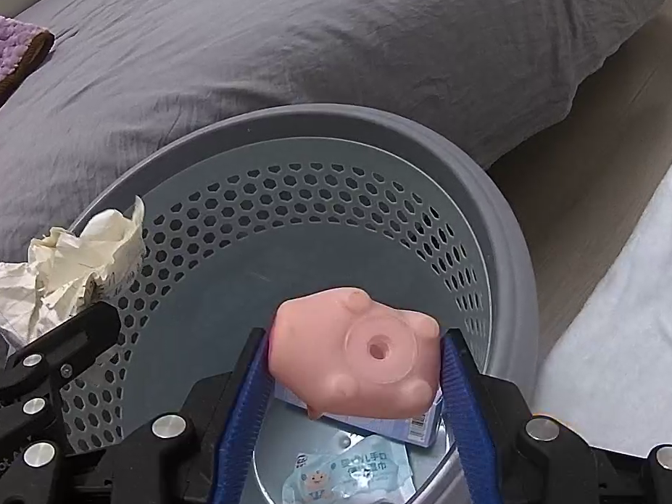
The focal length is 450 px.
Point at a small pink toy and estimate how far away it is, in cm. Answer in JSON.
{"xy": [354, 356], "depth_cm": 10.3}
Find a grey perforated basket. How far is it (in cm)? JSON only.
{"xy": [266, 209], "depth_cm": 30.5}
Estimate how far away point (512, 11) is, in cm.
43.6
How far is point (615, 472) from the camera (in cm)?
6.4
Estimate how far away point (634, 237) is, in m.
0.170
